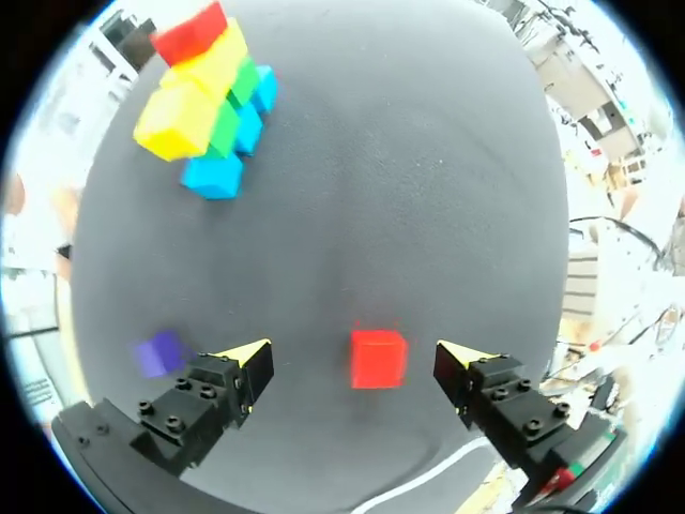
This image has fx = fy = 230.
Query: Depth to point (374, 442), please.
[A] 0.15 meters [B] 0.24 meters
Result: [A]
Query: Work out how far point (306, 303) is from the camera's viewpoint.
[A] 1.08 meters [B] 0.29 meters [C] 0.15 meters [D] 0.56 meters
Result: [C]
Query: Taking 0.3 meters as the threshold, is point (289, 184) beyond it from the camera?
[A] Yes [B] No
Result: [B]
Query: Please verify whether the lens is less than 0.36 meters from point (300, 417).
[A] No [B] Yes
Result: [B]
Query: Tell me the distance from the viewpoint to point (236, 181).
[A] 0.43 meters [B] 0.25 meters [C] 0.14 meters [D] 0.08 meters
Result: [C]
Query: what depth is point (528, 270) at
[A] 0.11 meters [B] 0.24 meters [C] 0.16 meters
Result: [C]
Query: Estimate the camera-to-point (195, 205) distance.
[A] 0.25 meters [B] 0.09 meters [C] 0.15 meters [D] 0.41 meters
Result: [C]
